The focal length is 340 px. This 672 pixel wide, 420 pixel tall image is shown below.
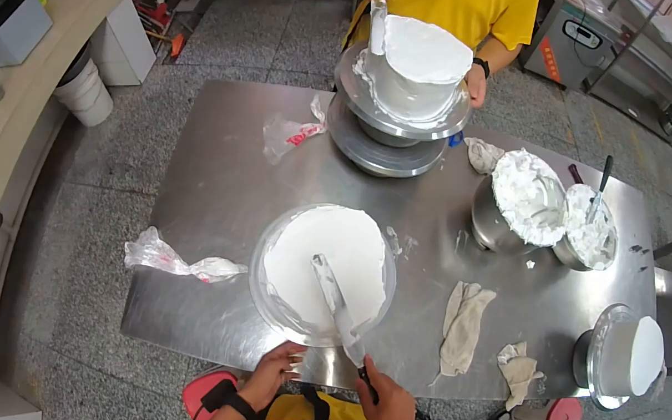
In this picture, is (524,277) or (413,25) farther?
(524,277)

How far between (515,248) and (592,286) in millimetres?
398

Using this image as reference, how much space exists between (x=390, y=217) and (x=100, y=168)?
1653 mm

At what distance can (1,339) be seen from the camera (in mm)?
1071

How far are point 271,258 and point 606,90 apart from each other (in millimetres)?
3114

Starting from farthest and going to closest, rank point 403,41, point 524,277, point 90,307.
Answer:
point 90,307 > point 524,277 > point 403,41

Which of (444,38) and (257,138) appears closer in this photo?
(444,38)

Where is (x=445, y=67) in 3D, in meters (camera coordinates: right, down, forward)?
(0.199, -0.254, 0.552)

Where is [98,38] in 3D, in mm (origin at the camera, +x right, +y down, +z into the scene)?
(-1246, -977, 1347)

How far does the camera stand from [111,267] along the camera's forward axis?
1.405 m

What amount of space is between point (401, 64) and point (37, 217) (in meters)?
2.105

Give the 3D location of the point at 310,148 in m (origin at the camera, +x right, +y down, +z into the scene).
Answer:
(-0.065, -0.163, 0.885)

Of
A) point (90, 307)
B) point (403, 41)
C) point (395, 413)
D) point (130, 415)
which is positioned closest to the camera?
point (395, 413)

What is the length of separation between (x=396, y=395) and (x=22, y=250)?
2.070 m

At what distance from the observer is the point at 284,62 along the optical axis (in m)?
1.944

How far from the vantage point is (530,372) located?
0.697 metres

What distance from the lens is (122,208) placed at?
1.520 m

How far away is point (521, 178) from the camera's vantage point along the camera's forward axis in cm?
71.6

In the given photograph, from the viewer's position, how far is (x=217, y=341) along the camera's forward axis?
0.691m

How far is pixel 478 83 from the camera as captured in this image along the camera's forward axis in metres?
0.686

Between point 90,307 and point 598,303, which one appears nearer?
point 598,303

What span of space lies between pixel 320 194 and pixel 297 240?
11.99 inches

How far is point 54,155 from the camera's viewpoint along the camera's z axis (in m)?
1.588
